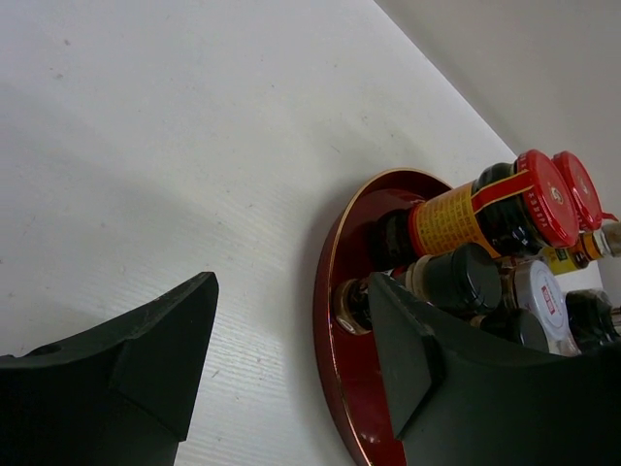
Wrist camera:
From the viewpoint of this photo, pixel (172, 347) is 10.2 centimeters away.
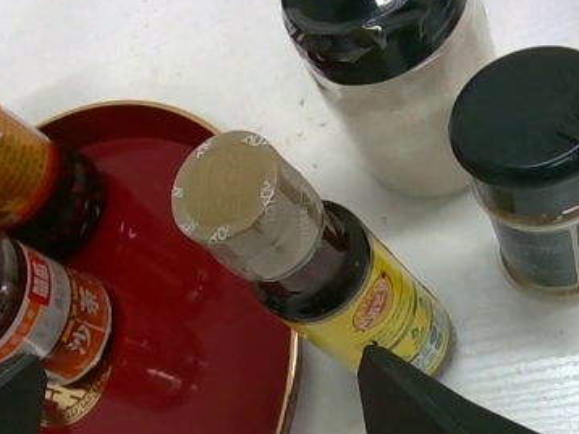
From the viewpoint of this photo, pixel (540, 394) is 24.0 centimeters away.
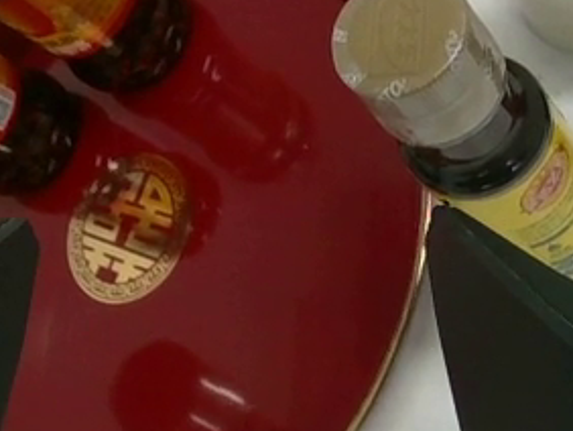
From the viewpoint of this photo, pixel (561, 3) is 25.8 centimeters away.
